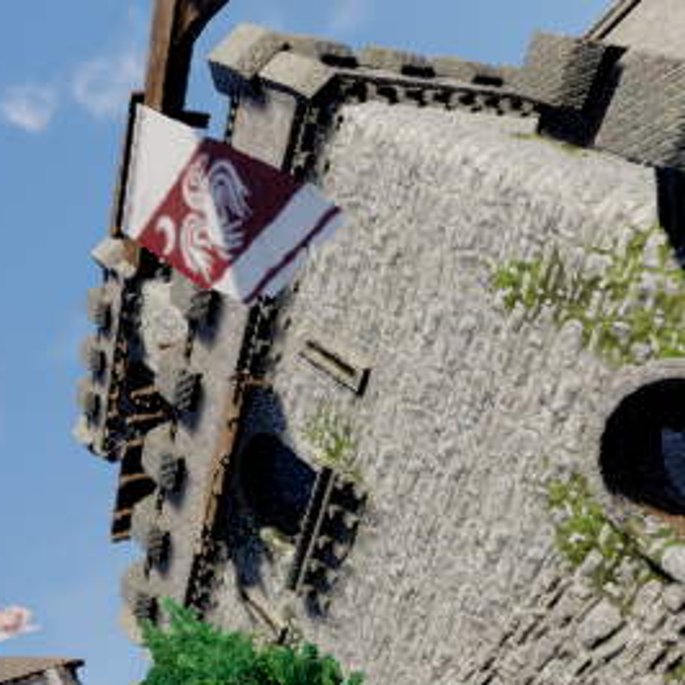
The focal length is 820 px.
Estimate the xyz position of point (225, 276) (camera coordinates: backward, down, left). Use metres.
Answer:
(-6.55, -0.49, 0.94)

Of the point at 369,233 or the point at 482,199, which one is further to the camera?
the point at 369,233

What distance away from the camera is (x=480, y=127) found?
21.3 m

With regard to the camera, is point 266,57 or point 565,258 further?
point 266,57

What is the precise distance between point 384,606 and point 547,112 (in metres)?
12.5

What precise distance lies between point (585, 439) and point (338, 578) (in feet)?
26.6

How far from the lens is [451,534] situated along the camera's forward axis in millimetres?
19059

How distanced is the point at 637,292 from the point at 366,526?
8.51 metres

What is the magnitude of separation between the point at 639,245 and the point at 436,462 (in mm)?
6099

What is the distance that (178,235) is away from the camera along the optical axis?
7.00 m

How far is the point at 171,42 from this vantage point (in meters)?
7.39

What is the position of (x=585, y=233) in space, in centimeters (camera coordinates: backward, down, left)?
(-1670, -178, -416)

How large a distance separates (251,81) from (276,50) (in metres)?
0.98

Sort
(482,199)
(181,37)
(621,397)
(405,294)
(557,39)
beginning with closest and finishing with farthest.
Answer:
(181,37) < (621,397) < (482,199) < (405,294) < (557,39)

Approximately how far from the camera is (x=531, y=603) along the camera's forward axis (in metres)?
17.4

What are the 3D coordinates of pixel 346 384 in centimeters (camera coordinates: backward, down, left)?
(-2113, 115, 2)

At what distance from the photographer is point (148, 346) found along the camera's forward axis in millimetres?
38884

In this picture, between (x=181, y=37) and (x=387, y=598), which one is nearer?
(x=181, y=37)

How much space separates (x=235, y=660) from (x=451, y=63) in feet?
70.3

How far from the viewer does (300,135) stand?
21667mm

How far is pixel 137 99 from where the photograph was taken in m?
7.32

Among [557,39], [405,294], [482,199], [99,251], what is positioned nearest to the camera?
[482,199]

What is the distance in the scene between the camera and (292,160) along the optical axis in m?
21.9
